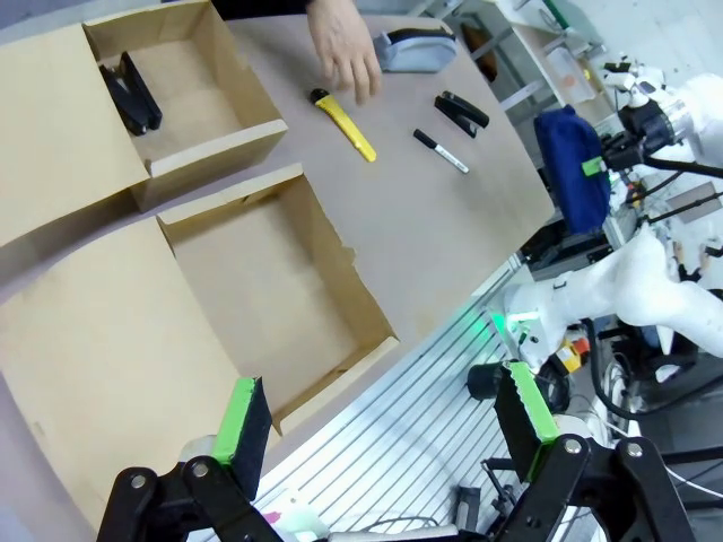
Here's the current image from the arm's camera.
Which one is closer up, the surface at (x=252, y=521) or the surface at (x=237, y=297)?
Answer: That's the surface at (x=252, y=521).
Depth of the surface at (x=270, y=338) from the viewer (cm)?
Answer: About 47.8 cm.
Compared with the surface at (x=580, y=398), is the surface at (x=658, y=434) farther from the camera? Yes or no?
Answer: yes
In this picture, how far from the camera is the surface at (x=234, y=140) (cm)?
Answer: Approximately 41.5 cm.
